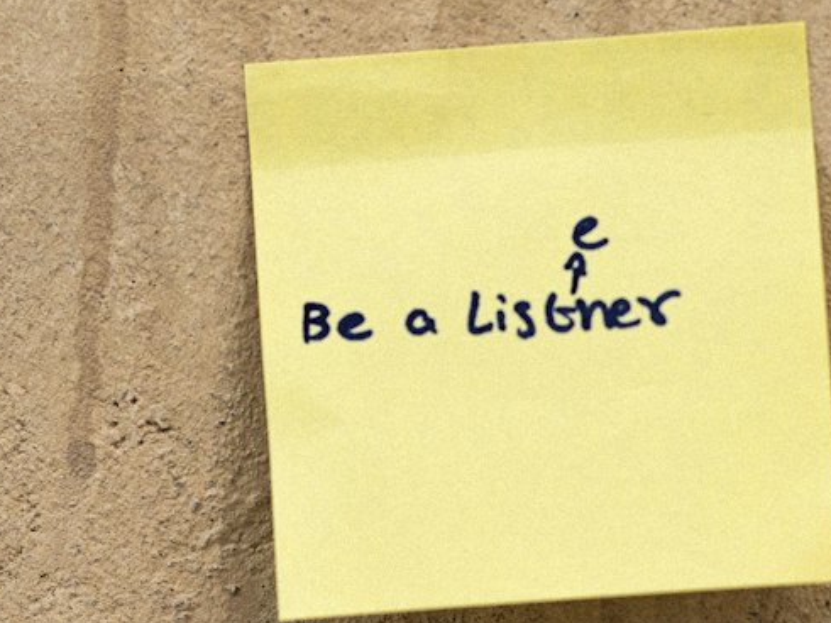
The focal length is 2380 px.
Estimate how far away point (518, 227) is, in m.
0.329
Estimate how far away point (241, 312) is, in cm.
33.7
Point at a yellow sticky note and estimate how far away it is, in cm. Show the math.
Pixel: (540, 320)
Edges: (268, 422), (814, 224)
Apparent size = sqrt((814 - 268)**2 + (422 - 224)**2) = 581 px
Actual size ~ 8.0 cm
Depth = focal length * actual size / apparent size = 2380 * 8.0 / 581 = 32.8 cm
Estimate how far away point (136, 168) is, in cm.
33.8
